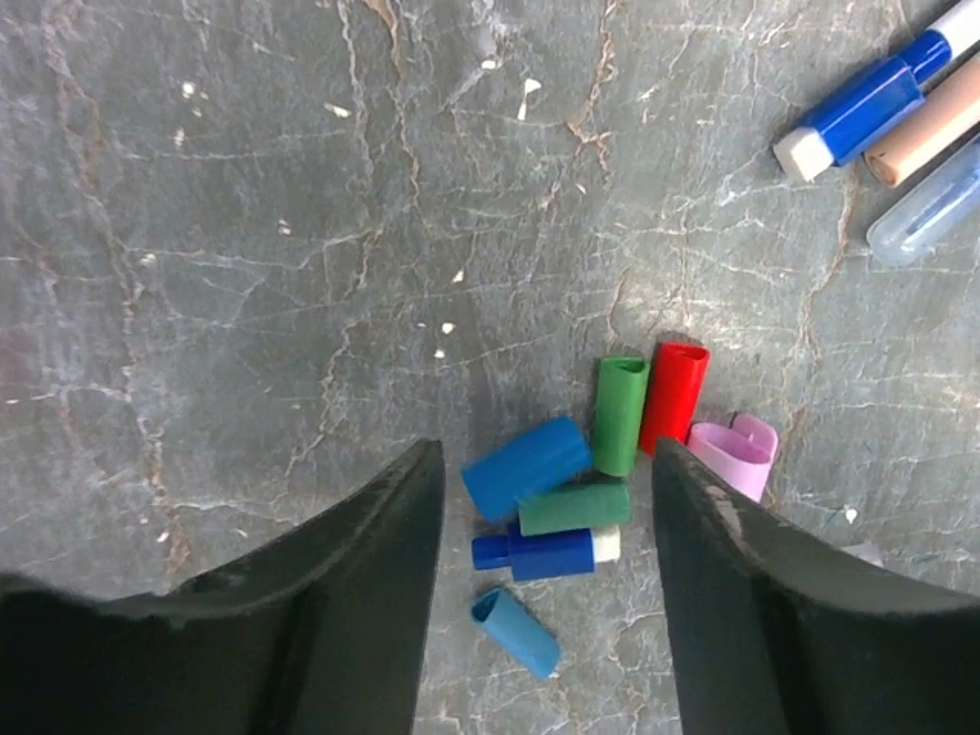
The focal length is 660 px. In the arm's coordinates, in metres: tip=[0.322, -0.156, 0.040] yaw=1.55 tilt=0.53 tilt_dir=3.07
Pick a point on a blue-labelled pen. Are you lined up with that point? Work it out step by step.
Blue-labelled pen: at (876, 100)
Spot straight below the gripper: (545, 414)
Gap right in the image ~ 0.073 m
Gap up in the image ~ 0.074 m
Image right, in the arm's axes = (cos(yaw), sin(yaw)) = (cos(1.55), sin(1.55)) = (0.021, 1.000)
Image up, in the arm's axes = (-sin(yaw), cos(yaw)) = (-1.000, 0.021)
Move = gap right * image right + gap up * image up = 0.073 * (0.021, 1.000) + 0.074 * (-1.000, 0.021) = (-0.072, 0.075) m
Goal = tip + move = (0.322, -0.156) + (-0.072, 0.075) = (0.250, -0.081) m
Length of the move = sqrt((-0.072)**2 + 0.075**2) = 0.104 m
Lined up (within 0.02 m)? 0.104 >= 0.02, so no
